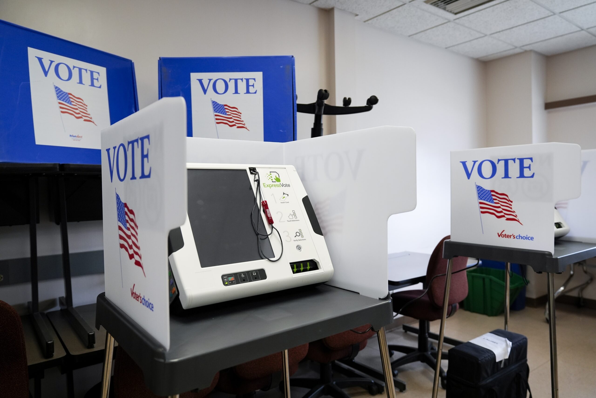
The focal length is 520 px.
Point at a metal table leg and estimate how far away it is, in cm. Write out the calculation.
Location: (35, 312)
Edges: (30, 178), (46, 357)
Size in pixels = √((46 − 30)² + (357 − 178)²) = 180 px
Actual size ≈ 61.8 cm
Distance from the camera = focal length × actual size / size in pixels = 520 × 61.8 / 180 = 178.5 cm
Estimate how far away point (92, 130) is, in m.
1.629
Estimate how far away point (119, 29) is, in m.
2.194
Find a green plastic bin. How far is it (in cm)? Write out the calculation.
Location: (490, 290)
Edges: (463, 300), (523, 280)
Size in pixels = √((523 − 463)² + (300 − 280)²) = 63 px
Actual size ≈ 41.1 cm
Distance from the camera = focal length × actual size / size in pixels = 520 × 41.1 / 63 = 339.2 cm
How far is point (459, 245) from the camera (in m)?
1.862
